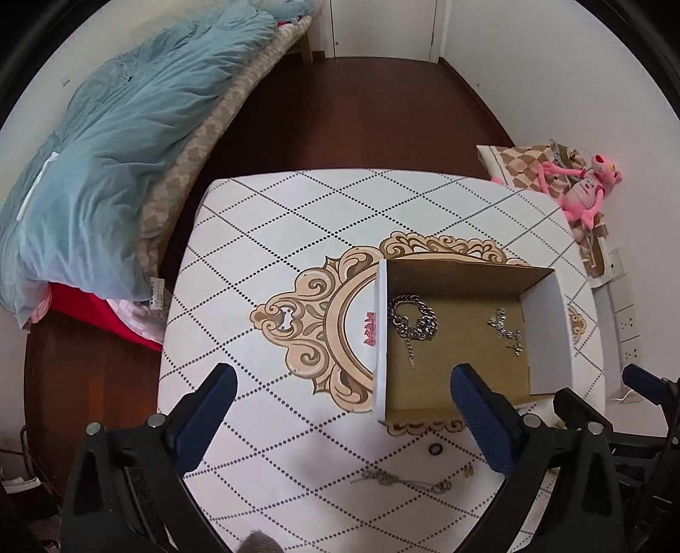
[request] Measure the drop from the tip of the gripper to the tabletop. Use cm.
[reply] about 11.4 cm
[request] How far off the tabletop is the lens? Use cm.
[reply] about 24.8 cm
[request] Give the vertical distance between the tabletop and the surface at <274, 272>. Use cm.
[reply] about 0.0 cm
